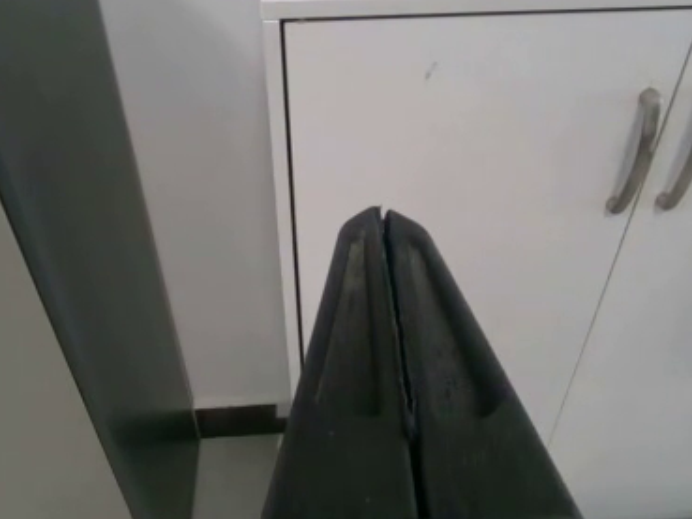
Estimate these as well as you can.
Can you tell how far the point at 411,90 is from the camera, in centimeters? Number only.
27.0
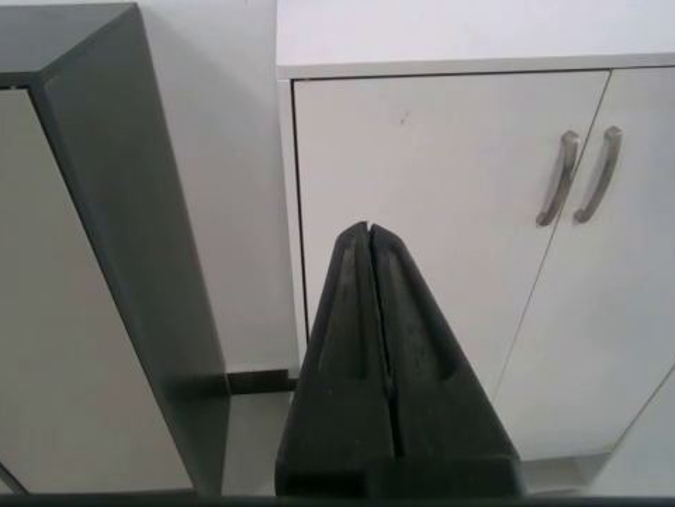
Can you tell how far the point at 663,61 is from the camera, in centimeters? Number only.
26.0
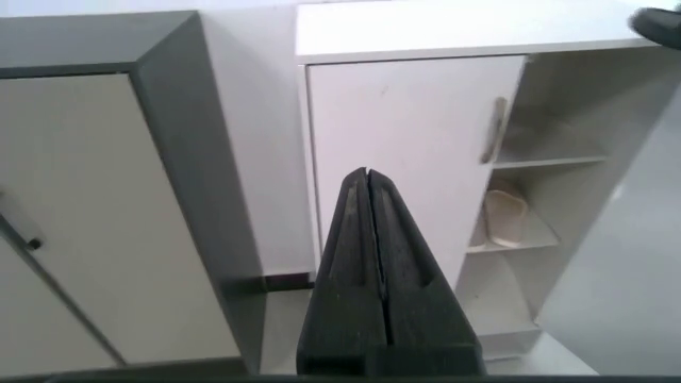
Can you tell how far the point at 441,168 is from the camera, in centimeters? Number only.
35.2
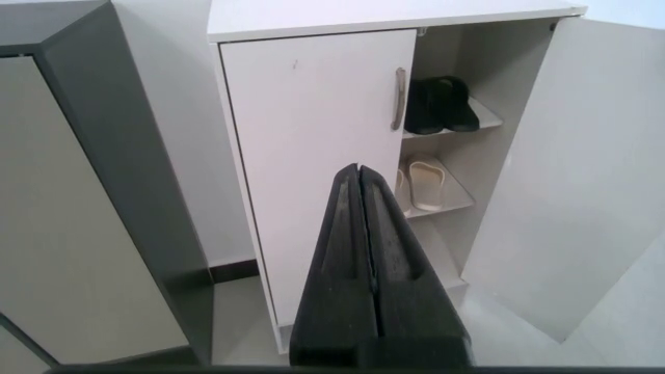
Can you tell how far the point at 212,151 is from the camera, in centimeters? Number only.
56.8
